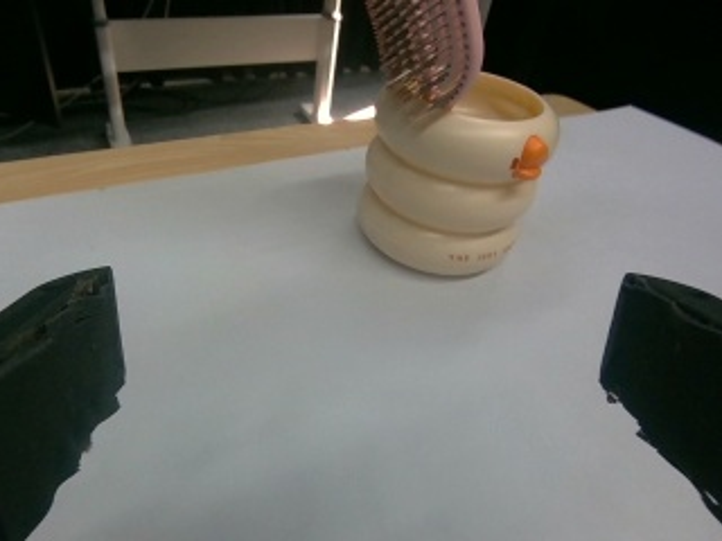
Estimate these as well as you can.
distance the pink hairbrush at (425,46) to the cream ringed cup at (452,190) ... 74mm
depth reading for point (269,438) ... 204mm
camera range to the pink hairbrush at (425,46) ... 224mm
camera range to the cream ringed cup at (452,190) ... 265mm
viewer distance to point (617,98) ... 1231mm
